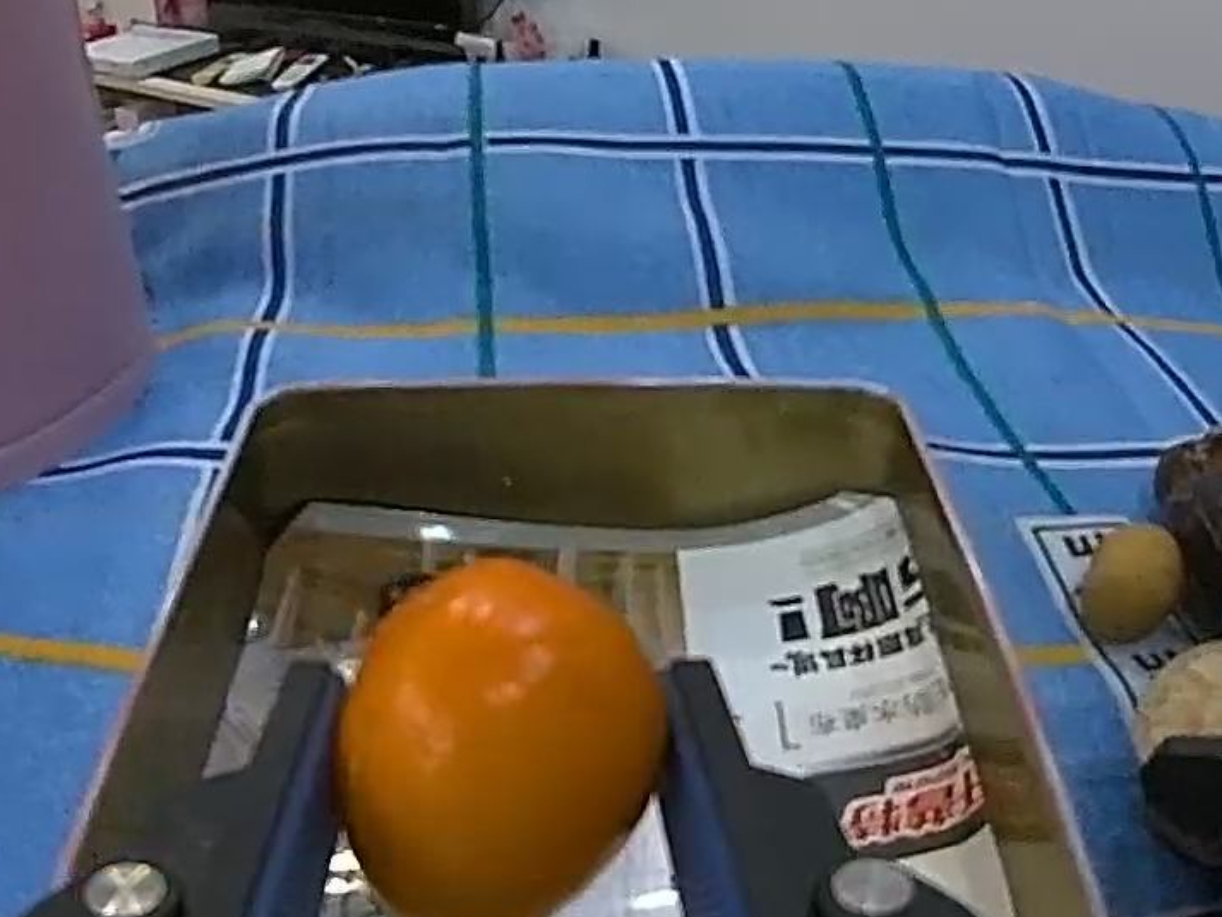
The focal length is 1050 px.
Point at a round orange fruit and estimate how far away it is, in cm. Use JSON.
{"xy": [497, 744], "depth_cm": 9.7}
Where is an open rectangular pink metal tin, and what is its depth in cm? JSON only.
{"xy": [926, 501], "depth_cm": 20.7}
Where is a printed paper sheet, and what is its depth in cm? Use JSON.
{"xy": [849, 655], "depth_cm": 21.7}
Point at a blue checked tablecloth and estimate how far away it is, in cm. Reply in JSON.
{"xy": [701, 215], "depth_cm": 36.8}
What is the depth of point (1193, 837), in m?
0.151
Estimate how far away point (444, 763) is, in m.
0.096
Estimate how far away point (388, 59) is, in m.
1.786
